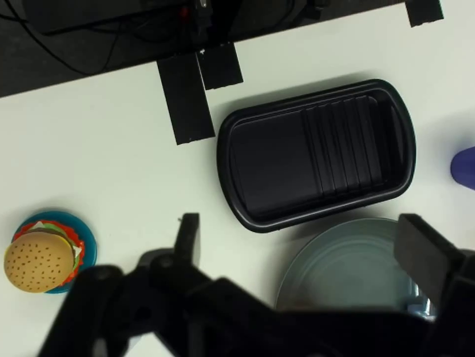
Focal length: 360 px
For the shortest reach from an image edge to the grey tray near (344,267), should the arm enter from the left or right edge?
Right.
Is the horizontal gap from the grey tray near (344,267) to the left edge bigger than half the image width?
Yes.
